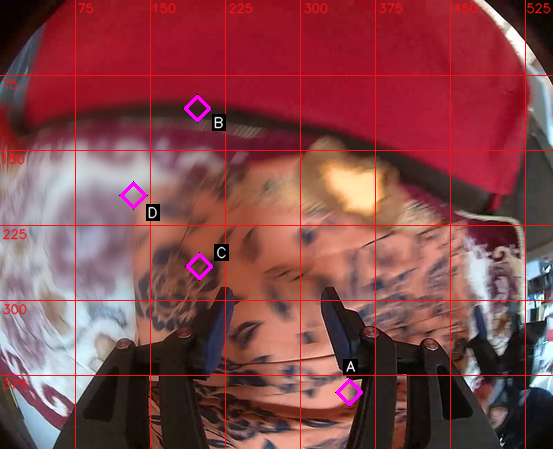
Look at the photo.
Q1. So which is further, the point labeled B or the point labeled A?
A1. point labeled B

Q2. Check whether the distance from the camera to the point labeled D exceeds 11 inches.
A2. no

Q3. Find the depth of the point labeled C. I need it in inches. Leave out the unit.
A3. 7.7

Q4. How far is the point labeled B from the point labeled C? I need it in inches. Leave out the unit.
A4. 9.8

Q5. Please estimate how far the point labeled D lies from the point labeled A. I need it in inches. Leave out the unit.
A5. 13.5

